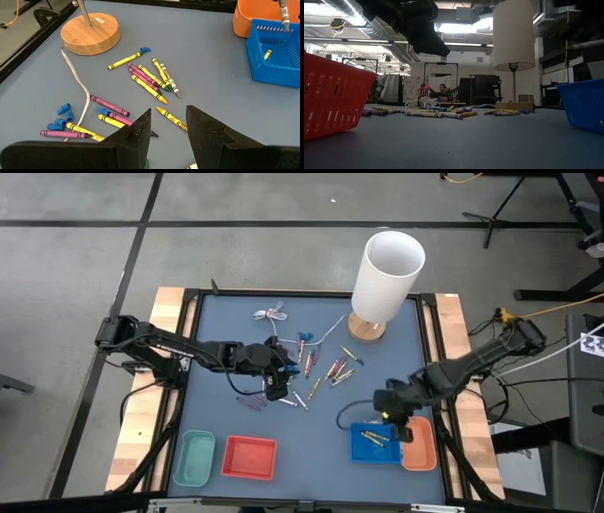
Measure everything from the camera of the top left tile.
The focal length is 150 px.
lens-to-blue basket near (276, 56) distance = 34.5 centimetres
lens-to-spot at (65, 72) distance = 32.6 centimetres
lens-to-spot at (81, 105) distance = 27.8 centimetres
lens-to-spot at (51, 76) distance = 32.1 centimetres
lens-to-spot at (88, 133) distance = 23.4 centimetres
